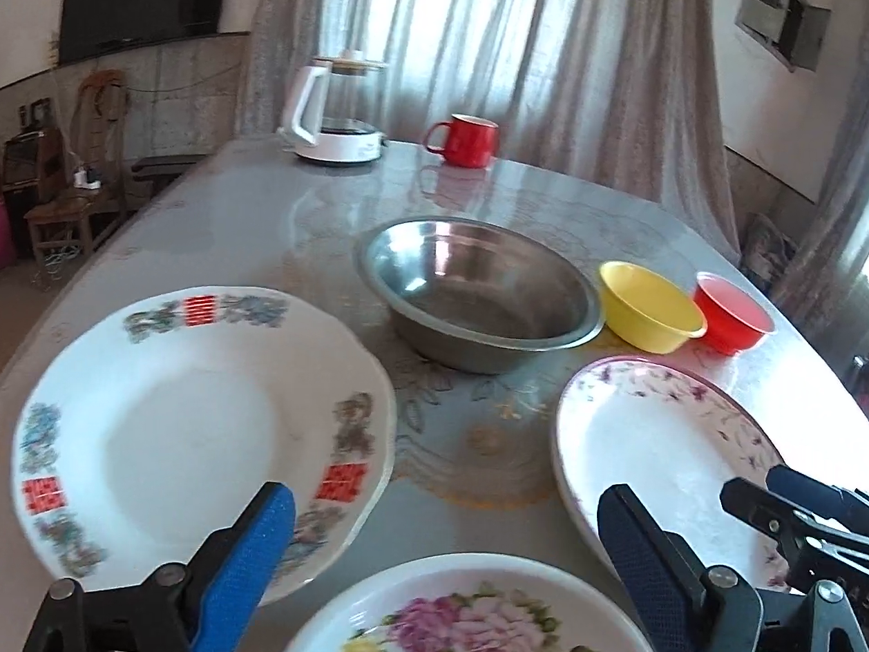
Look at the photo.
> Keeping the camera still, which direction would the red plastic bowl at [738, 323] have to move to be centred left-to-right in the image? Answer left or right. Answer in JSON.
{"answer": "left"}
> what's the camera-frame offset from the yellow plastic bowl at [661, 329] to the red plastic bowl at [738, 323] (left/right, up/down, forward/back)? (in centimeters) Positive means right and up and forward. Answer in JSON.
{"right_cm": 11.6, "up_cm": 1.3, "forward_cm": 3.2}
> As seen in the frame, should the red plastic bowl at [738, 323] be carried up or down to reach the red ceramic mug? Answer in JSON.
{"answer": "up"}
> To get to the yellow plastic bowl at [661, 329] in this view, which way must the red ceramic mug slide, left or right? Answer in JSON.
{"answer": "right"}
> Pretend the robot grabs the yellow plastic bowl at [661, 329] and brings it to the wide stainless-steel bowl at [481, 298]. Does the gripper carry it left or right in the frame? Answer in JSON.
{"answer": "left"}
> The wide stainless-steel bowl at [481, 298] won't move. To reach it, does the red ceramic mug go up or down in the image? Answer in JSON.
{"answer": "down"}
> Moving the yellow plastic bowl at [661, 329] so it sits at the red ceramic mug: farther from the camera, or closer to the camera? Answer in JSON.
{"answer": "farther"}
